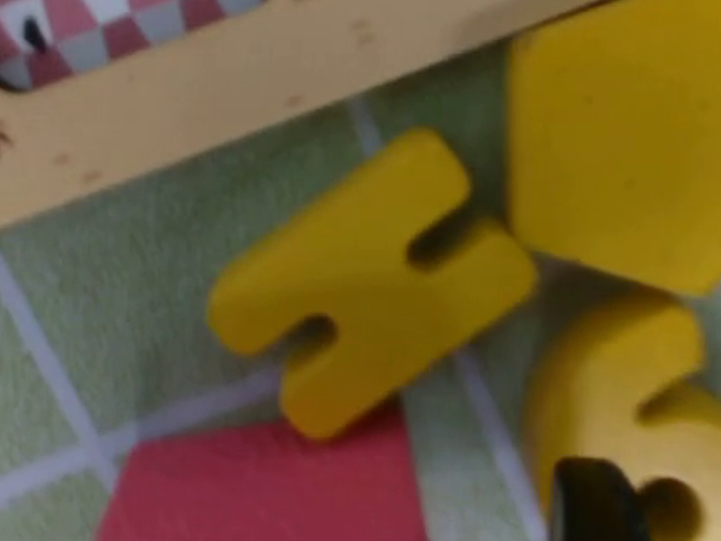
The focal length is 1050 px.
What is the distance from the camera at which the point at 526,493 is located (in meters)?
0.144

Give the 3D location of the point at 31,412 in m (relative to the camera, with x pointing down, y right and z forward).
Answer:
(0.019, -0.043, 0.141)

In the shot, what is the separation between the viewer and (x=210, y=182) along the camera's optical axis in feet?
0.427

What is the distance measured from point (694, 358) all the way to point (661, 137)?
27 millimetres

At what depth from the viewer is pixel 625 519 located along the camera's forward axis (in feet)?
0.315

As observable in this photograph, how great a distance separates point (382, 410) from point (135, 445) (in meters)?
0.033

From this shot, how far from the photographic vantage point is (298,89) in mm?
120

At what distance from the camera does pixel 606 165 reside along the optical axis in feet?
0.381

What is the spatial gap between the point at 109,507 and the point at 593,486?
5.6 centimetres

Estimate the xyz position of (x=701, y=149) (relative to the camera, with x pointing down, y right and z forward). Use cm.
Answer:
(-1.3, 3.8, 11.6)

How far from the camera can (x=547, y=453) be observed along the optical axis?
126 millimetres

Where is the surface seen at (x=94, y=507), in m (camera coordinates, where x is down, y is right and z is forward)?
(0.032, -0.036, 0.143)

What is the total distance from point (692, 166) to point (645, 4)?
1.9 centimetres

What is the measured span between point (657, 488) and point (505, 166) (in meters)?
0.046

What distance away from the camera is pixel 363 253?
0.390 feet

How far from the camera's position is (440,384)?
0.451ft

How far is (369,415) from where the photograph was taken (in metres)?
0.131
